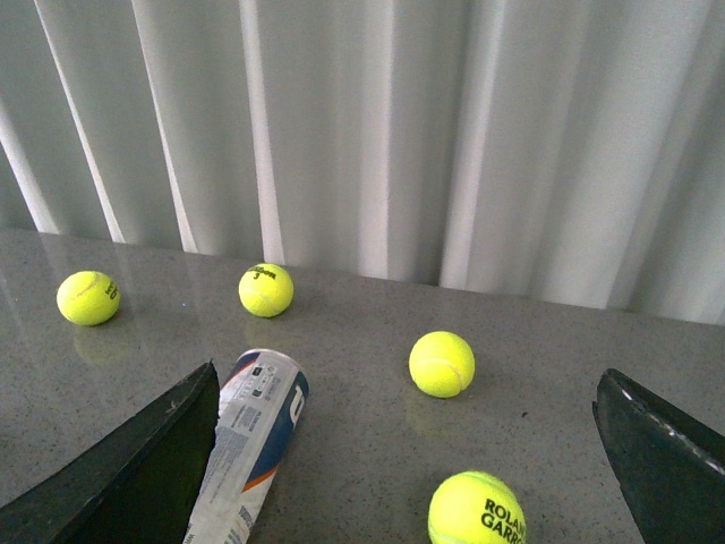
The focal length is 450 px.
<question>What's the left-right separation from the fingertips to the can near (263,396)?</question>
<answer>93 mm left.</answer>
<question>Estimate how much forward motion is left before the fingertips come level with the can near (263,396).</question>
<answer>~203 mm.</answer>
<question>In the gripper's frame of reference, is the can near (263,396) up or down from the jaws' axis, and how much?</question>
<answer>208 mm down.</answer>
